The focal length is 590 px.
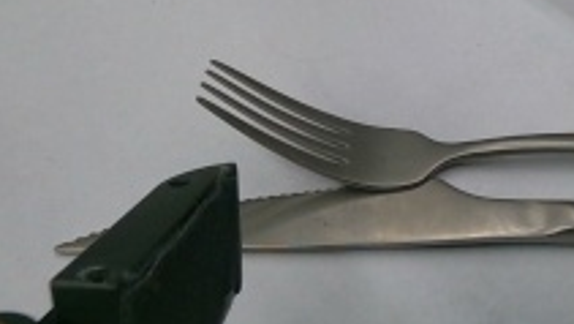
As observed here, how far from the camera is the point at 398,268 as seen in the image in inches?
5.49

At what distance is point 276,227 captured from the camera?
151 millimetres

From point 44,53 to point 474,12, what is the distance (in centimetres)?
14.1

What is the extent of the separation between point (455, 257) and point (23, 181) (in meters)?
0.12

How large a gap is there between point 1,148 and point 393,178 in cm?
11.1

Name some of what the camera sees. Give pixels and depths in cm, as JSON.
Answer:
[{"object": "steel knife", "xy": [477, 219], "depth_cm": 14.1}, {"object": "four-tined steel fork", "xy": [463, 151], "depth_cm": 15.4}]

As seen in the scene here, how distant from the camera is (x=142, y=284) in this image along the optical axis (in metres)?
0.07

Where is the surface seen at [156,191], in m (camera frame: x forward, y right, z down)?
(0.087, -0.018, 0.004)

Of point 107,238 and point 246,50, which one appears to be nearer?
point 107,238

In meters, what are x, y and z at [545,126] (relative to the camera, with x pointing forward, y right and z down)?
(0.157, 0.073, -0.010)

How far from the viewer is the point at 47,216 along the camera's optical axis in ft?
0.54

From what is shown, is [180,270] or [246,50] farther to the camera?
[246,50]

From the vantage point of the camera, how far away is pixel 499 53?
0.581 feet

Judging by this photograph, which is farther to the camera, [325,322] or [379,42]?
[379,42]

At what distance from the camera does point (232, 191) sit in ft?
0.31

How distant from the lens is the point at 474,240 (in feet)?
0.46

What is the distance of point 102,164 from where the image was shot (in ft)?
0.57

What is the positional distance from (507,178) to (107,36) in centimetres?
13.8
